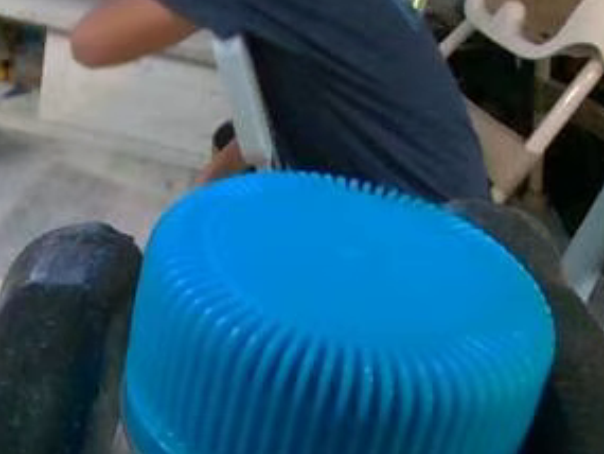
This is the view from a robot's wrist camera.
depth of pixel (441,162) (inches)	40.9
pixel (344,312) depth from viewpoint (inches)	2.4
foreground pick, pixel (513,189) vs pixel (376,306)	pixel (376,306)
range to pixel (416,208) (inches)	2.9
